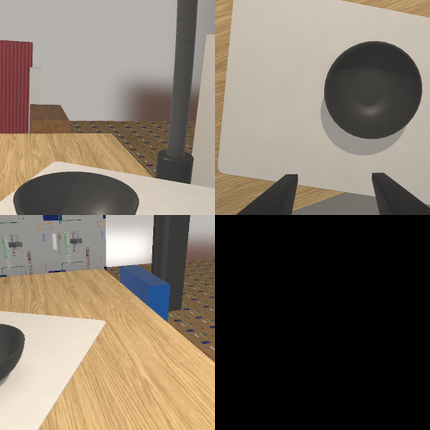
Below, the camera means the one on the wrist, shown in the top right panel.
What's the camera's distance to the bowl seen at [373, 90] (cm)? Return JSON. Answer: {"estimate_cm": 48.5}
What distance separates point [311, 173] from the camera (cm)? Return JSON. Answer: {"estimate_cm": 52.7}
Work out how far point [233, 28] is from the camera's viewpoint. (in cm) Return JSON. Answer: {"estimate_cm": 47.6}
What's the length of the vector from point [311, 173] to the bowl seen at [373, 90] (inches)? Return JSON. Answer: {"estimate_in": 8.9}
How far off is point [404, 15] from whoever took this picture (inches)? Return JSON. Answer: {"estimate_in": 18.1}
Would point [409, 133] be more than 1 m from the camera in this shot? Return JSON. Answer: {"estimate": false}
